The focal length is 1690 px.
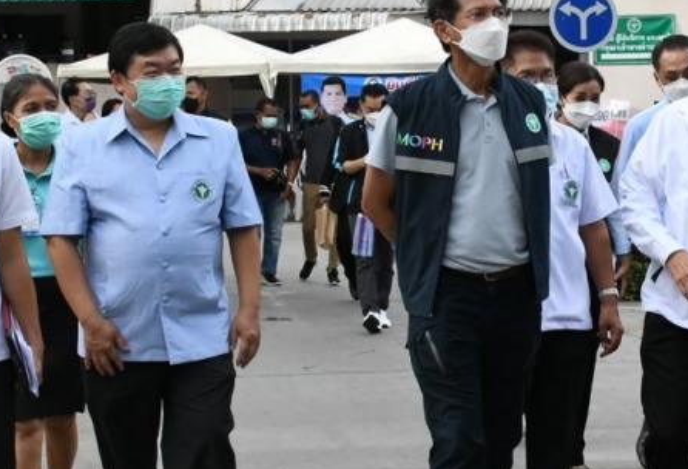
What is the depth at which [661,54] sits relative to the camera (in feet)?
26.2

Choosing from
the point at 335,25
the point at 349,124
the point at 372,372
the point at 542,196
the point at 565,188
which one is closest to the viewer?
the point at 542,196

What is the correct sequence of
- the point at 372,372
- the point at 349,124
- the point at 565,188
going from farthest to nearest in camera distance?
the point at 349,124 > the point at 372,372 > the point at 565,188

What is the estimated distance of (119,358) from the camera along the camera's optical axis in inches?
221

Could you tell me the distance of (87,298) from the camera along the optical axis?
5602mm

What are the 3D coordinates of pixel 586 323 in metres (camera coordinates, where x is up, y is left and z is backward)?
(-0.34, -0.93, -6.47)

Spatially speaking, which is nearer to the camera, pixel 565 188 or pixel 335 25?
pixel 565 188

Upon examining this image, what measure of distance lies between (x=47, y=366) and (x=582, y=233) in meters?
2.08

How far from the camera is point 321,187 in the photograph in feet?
58.0

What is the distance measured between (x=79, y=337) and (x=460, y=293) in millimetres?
1593

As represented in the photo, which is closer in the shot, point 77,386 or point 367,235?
point 77,386

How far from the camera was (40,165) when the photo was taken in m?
6.58

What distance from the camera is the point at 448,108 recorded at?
5363 mm

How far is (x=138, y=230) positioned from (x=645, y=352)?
1764 mm

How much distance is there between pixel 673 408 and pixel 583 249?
1.15 m

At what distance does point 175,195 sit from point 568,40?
32.6ft

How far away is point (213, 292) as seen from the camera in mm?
5718

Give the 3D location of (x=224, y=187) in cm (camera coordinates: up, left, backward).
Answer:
(16, 41, -576)

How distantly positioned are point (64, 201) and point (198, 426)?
0.88 meters

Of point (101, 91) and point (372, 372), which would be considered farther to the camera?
point (101, 91)

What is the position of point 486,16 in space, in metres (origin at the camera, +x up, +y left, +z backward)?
(0.70, -0.46, -5.46)

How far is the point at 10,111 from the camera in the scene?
21.3ft

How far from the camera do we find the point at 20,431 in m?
6.38
